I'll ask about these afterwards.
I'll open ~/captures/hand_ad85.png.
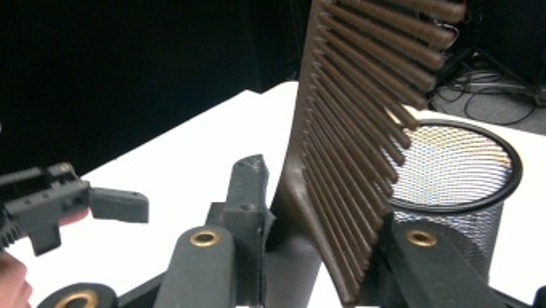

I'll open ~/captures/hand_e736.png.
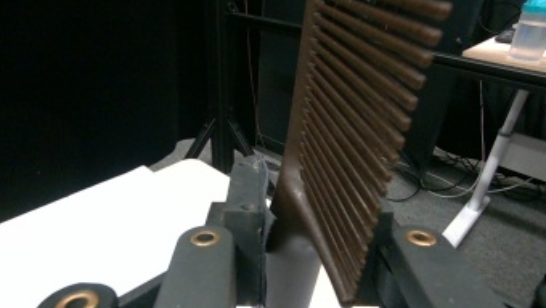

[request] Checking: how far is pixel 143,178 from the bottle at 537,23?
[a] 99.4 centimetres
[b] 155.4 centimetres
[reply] a
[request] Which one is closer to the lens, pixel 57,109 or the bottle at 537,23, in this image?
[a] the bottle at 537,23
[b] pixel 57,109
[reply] a
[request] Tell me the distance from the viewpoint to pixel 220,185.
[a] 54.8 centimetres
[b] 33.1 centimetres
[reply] a
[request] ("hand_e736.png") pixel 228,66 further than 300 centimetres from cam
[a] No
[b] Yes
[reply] a
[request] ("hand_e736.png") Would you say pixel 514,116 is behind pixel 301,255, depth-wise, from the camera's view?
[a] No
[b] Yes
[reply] b
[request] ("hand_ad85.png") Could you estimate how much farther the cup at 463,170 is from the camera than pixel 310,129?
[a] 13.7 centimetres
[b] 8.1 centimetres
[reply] a
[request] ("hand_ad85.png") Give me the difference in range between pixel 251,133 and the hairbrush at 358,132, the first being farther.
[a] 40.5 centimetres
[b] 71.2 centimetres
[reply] a
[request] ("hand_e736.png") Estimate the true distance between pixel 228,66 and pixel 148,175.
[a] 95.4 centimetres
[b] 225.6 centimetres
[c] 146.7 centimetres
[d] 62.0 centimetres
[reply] a
